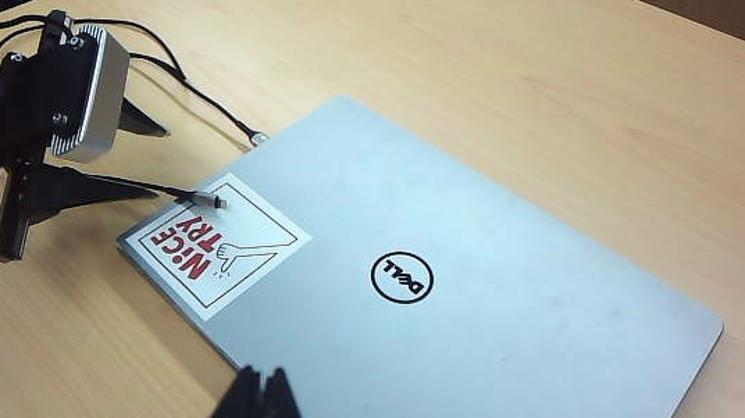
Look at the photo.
Along where the gripper points, the separation between its tips and the silver laptop at x=457, y=338 is 20.2 cm.
The fingertips would come level with the Dell logo at x=402, y=275 after a forward move of 24.5 cm.
Measured left/right from the fingertips, the Dell logo at x=402, y=275 sits 5.4 cm to the right.
In this image, the silver laptop at x=457, y=338 sits on the gripper's right.
